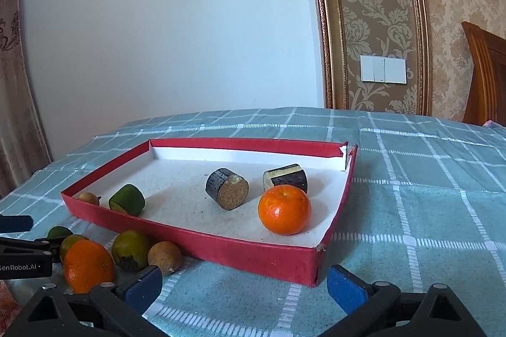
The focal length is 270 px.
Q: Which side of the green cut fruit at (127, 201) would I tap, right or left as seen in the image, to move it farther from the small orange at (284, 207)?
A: right
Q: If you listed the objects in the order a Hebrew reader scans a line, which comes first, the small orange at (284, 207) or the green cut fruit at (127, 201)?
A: the small orange
